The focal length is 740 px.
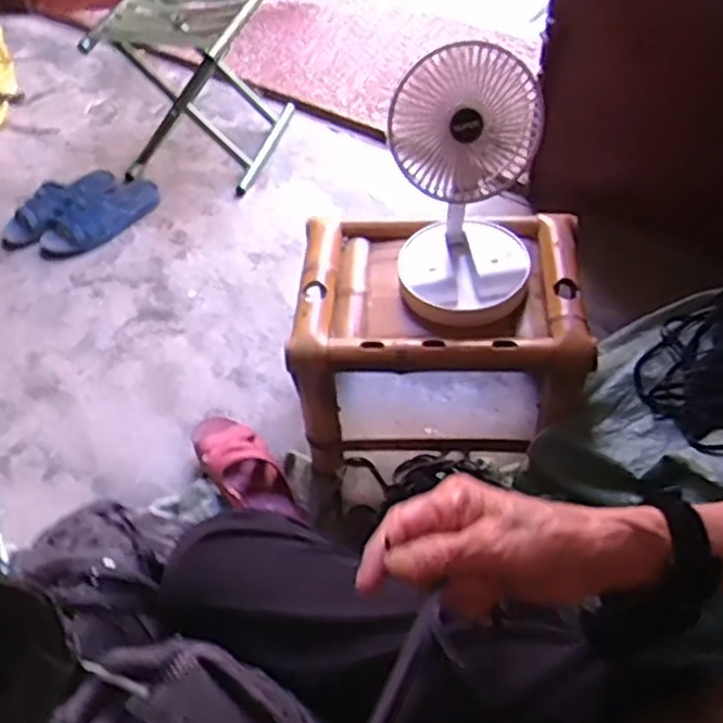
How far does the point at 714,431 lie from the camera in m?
0.785

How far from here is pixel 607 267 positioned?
1.260 m

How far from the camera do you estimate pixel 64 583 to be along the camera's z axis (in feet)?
1.703

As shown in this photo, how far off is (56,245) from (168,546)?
0.972 metres

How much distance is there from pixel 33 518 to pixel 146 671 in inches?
25.89

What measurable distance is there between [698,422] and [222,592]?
1.925ft

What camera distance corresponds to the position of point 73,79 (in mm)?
1833

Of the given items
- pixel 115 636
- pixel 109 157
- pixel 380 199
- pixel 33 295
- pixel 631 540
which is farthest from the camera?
pixel 109 157

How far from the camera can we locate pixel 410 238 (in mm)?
975

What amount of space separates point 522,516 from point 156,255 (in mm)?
1131

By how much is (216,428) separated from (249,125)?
85.2cm

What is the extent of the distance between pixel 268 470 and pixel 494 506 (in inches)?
25.16

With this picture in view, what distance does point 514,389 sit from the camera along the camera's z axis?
112.8cm

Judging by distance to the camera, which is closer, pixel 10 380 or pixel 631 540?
pixel 631 540

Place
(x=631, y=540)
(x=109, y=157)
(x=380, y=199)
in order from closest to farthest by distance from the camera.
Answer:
1. (x=631, y=540)
2. (x=380, y=199)
3. (x=109, y=157)

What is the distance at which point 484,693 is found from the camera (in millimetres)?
444

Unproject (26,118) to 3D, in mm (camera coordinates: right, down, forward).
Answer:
(-781, -566, 1731)

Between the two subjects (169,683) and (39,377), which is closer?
(169,683)

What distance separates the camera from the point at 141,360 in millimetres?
1224

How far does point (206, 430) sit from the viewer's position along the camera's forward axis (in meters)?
1.065

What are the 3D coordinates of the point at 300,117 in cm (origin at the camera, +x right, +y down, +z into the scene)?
(-13.3, -52.7, 160.5)

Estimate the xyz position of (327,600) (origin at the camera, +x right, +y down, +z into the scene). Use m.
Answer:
(-0.022, 0.154, 0.478)
